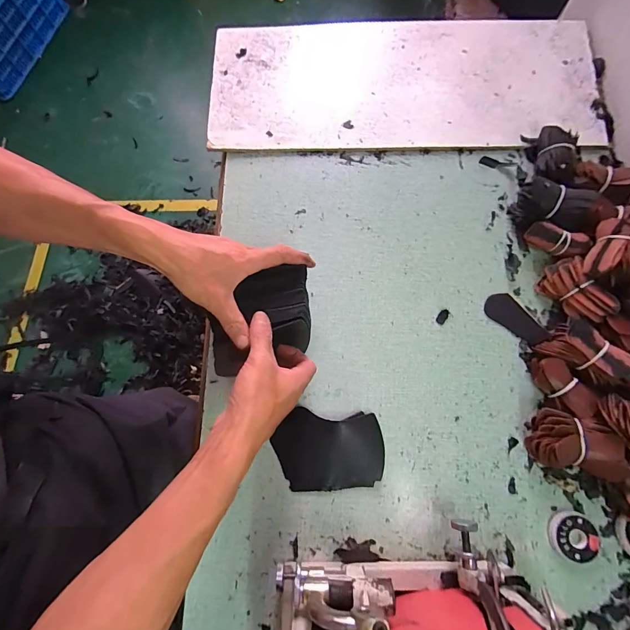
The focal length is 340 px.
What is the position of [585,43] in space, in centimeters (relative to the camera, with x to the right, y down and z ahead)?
(38.5, -38.7, 52.5)

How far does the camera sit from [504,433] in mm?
403

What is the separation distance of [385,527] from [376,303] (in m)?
0.258

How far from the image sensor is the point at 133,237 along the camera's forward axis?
297 millimetres

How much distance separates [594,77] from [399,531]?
0.657 metres

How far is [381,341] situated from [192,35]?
1.759 m

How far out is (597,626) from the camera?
34.4 centimetres

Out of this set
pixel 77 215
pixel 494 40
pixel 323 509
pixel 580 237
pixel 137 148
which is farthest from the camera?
pixel 137 148

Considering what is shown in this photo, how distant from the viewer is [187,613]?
1.134 feet

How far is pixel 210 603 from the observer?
349 mm

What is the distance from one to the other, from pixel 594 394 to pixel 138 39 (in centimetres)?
204.0

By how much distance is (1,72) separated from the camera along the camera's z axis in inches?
51.38

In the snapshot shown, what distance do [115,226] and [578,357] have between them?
489 mm

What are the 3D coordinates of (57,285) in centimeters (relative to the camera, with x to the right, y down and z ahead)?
(-93.0, -10.4, 119.7)

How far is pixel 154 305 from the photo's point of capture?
3.859 feet

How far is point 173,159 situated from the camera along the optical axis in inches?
53.39

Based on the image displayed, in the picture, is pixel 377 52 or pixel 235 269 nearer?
pixel 235 269

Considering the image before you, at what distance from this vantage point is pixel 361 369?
0.421 m

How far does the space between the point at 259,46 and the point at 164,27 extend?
56.61 inches

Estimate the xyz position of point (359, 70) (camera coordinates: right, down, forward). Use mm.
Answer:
(63, -356, 519)

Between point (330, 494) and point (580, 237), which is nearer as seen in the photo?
point (330, 494)

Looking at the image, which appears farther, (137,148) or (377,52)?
(137,148)

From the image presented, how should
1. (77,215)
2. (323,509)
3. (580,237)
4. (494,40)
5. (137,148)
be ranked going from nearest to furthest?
(77,215), (323,509), (580,237), (494,40), (137,148)
